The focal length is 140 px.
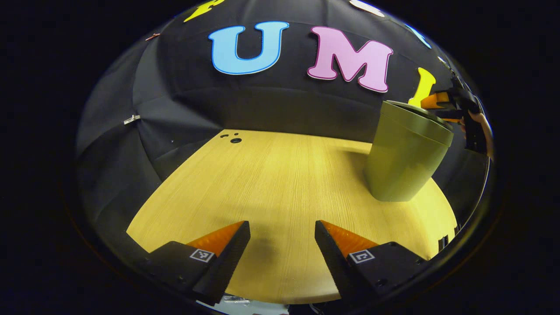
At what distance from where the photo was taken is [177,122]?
572mm

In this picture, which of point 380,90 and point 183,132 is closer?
point 380,90

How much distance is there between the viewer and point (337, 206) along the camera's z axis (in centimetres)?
32.8

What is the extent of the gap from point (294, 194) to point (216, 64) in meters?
0.636

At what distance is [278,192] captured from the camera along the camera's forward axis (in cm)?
37.0

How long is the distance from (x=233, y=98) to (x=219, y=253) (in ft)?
2.059

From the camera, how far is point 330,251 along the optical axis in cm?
9.1

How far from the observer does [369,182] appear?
373 mm

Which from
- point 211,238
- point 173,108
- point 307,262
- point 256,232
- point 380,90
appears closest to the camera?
point 211,238

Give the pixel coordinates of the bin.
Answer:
(405, 153)

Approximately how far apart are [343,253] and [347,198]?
310mm

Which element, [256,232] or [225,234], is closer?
[225,234]

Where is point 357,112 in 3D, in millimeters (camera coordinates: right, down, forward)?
(335, -240, 506)

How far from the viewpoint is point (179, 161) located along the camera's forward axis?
2.144 feet

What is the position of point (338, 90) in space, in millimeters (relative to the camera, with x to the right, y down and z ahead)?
(235, -317, 457)

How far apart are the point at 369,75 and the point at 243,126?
25.09 inches

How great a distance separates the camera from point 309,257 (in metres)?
0.212

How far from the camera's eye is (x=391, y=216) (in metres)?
0.282
